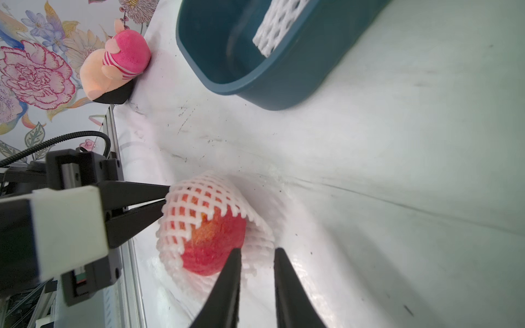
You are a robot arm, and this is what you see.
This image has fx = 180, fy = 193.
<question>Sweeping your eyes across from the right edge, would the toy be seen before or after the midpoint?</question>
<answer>After</answer>
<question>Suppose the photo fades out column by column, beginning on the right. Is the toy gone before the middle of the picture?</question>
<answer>No</answer>
